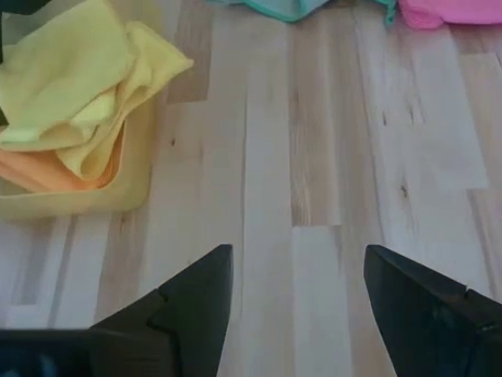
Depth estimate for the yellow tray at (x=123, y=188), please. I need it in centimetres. approx. 30.5 centimeters
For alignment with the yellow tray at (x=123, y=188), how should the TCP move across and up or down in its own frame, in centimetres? left 13.4 centimeters, down 4.5 centimeters
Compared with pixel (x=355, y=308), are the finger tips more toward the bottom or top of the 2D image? top
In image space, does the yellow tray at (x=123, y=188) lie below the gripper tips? no
